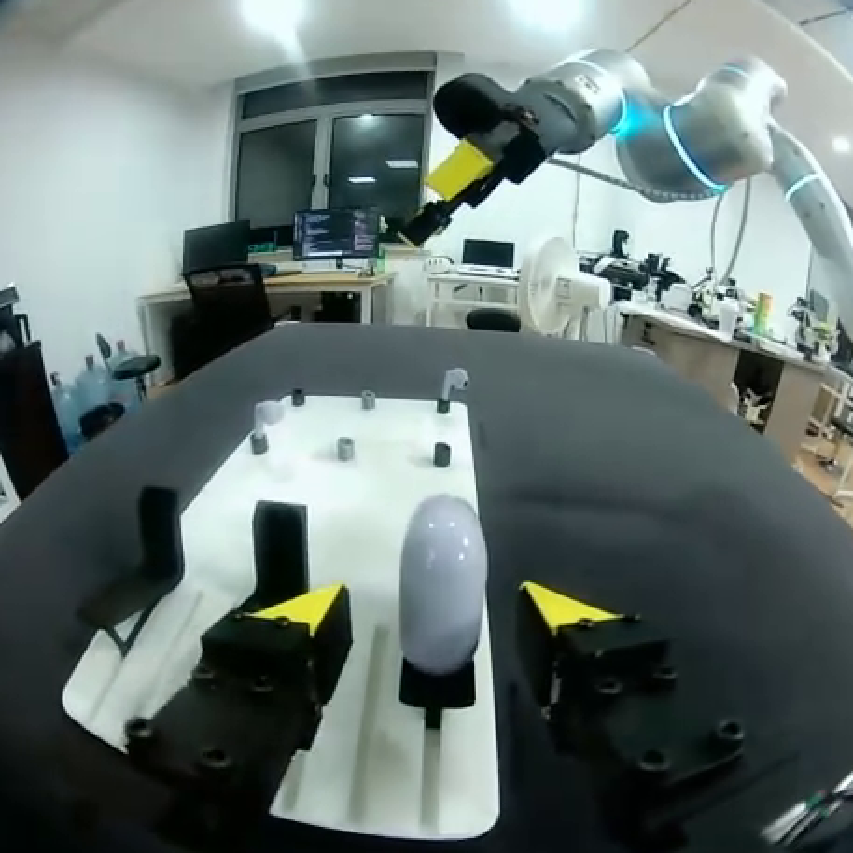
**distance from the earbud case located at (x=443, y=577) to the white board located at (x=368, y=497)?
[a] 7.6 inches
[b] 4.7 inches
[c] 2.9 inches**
[b]

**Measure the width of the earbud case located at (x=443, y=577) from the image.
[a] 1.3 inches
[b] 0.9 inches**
[b]

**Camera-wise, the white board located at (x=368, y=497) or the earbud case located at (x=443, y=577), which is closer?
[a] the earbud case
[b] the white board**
[a]

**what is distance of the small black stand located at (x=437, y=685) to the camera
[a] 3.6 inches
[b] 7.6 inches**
[a]

